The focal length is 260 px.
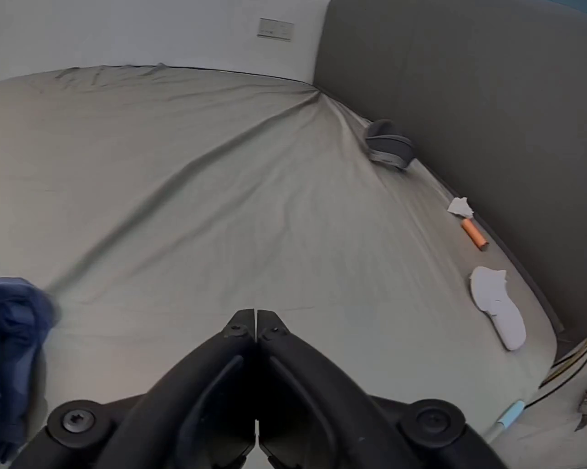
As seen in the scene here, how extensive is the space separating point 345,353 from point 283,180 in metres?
0.277

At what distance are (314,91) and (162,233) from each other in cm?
103.3

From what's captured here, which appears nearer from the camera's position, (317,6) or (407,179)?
(407,179)

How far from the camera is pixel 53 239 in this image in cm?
20.8

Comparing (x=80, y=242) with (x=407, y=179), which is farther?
(x=407, y=179)

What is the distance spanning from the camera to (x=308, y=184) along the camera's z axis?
0.418m

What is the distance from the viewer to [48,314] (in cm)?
15.4

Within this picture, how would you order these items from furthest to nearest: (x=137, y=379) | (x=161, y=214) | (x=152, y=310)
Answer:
(x=161, y=214) → (x=152, y=310) → (x=137, y=379)

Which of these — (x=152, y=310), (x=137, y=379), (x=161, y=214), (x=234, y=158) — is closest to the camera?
(x=137, y=379)

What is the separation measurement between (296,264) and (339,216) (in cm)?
12.0

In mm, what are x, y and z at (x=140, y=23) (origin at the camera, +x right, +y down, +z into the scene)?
(-702, -998, 792)

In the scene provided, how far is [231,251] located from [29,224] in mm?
268

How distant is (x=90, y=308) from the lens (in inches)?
7.11

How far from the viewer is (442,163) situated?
1.799ft

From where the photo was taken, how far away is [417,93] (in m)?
0.580

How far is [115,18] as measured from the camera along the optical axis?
722 mm

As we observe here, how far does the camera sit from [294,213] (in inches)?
13.91

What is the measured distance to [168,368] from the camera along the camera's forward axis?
0.173 meters

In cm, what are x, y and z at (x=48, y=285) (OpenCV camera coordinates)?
(-23.5, 6.0, 17.3)

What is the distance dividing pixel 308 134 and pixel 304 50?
0.893 meters

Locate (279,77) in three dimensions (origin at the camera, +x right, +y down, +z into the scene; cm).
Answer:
(-5.4, -82.8, 119.6)

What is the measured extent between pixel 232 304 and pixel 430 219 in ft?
1.228

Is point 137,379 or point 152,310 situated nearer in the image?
point 137,379
